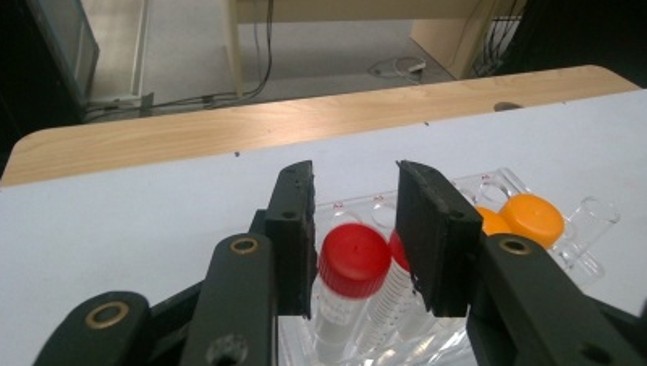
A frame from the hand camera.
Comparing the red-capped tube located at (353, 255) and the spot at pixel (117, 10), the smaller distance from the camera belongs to the red-capped tube located at (353, 255).
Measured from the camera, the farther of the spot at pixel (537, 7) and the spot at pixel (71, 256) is the spot at pixel (537, 7).
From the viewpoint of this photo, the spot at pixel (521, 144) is 36.6 cm away.
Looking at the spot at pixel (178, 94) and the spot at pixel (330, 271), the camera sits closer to the spot at pixel (330, 271).
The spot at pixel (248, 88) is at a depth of 165.0 cm.
